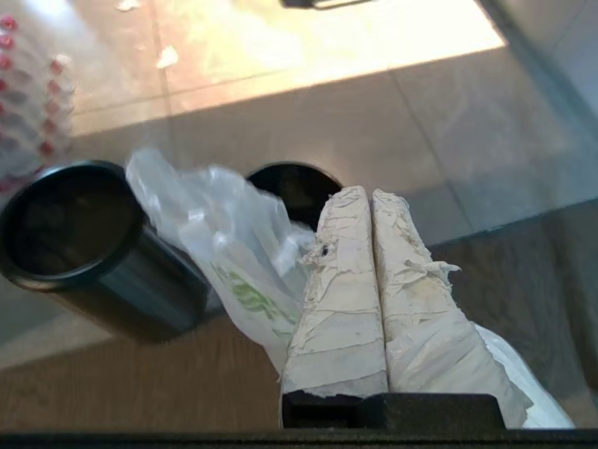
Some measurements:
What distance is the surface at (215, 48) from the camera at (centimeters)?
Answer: Approximately 122.0 centimetres.
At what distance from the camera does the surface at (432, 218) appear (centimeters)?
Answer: I'd estimate 91.5 centimetres.
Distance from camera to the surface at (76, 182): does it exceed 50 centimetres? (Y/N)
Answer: Y
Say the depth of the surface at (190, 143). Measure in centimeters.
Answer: Roughly 105.4 centimetres.
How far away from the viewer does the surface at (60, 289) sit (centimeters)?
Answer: I'd estimate 54.9 centimetres.
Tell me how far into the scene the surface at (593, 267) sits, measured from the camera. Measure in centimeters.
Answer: Roughly 84.4 centimetres.
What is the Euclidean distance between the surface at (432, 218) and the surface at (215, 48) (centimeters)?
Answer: I get 81.2 centimetres.
